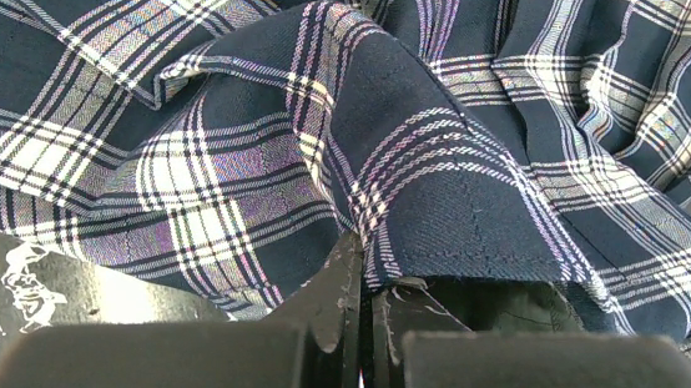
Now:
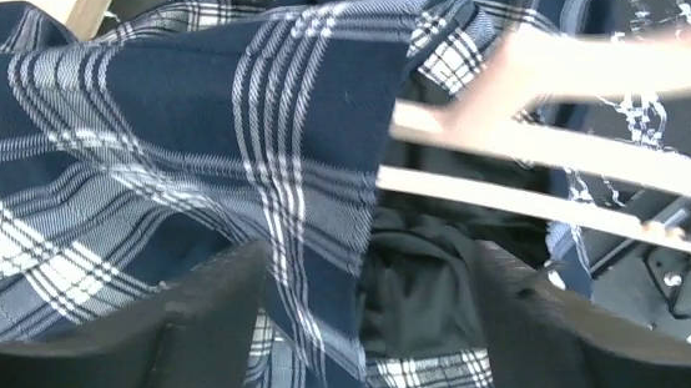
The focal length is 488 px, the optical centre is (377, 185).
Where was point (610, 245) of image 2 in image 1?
hidden
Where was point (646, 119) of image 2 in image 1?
out of view
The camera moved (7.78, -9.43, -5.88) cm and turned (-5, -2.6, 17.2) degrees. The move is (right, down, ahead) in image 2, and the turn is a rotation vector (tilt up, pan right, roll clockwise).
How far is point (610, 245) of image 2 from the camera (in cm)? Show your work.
Same point in image 1: hidden, so can't triangulate
Depth ~ 49.3 cm
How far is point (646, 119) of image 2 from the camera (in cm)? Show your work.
Same point in image 1: out of view, so can't triangulate
Depth ~ 50.4 cm
